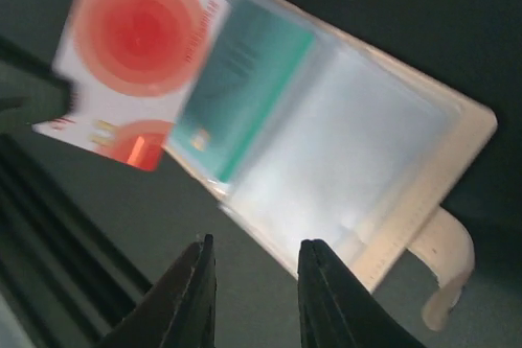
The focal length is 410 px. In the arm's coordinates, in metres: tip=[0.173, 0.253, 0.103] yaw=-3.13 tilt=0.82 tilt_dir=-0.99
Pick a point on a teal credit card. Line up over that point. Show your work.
Teal credit card: pixel (264, 43)
Going straight down, the gripper lands at: (361, 235)
Gap right in the picture ≈ -0.042 m
Gap up in the picture ≈ 0.091 m
Picture right, in the arm's axes = (cos(yaw), sin(yaw)) = (cos(-3.13), sin(-3.13)) = (-1.000, -0.012)
Picture up, in the arm's axes = (-sin(yaw), cos(yaw)) = (0.012, -1.000)
Move = gap right · picture right + gap up · picture up = -0.042 · (-1.000, -0.012) + 0.091 · (0.012, -1.000) = (0.043, -0.090) m
New position = tip + move = (0.173, 0.253) + (0.043, -0.090) = (0.216, 0.163) m
Length of the move = √(0.043² + (-0.090)²) = 0.100 m
Lined up before moving (within 0.02 m)? 0.100 ≥ 0.02, so no
